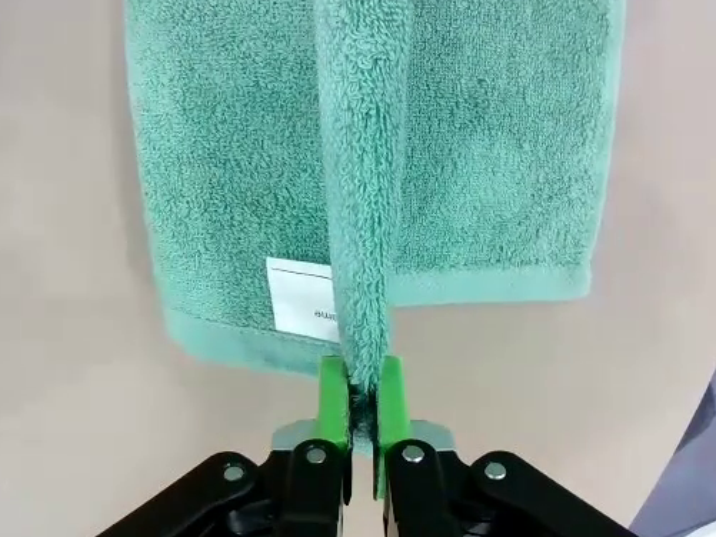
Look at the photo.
* **the small white label @ [302, 297] to the point at [432, 523] straight line:** 14.9 centimeters.
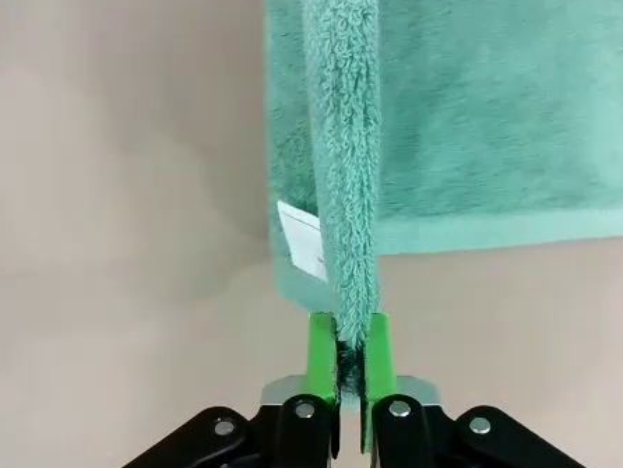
* **the point at [605, 133] to the point at [430, 351] straight line:** 15.4 centimeters.
